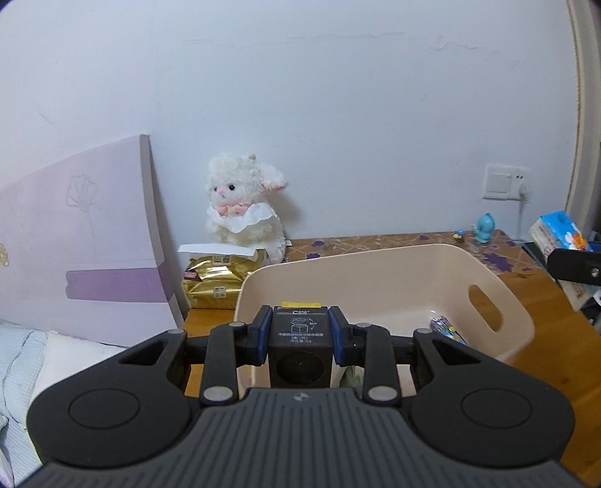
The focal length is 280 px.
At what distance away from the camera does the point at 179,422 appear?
0.156 ft

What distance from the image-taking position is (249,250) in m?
0.42

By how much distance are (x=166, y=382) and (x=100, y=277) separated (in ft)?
2.36

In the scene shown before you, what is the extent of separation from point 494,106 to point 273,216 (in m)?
0.58

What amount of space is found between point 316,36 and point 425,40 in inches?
9.23

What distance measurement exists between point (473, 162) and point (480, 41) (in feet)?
1.01

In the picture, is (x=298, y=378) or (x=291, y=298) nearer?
(x=298, y=378)

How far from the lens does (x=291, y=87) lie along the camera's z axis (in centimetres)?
49.9

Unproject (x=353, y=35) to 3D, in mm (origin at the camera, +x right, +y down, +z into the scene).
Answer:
(104, -425, 441)

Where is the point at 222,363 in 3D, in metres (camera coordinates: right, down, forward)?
(-0.023, 0.034, 0.074)

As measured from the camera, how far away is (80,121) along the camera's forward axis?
494 millimetres

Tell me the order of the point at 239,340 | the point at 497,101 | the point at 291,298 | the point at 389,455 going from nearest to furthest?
the point at 389,455, the point at 239,340, the point at 291,298, the point at 497,101

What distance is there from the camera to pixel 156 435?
4.2 centimetres

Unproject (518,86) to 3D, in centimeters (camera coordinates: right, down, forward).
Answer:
(54.2, -40.0, 45.6)

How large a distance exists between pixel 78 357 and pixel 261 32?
1.00 meters

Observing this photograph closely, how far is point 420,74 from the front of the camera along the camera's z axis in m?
0.47

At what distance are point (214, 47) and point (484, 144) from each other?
64.6 cm

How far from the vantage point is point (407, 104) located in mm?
510

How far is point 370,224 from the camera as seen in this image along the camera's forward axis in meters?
0.65

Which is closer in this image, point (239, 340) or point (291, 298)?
point (239, 340)

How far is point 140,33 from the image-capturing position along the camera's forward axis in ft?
1.35

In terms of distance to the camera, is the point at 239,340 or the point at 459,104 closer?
the point at 239,340

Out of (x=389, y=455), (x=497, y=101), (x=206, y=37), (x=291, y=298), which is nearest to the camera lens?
(x=389, y=455)
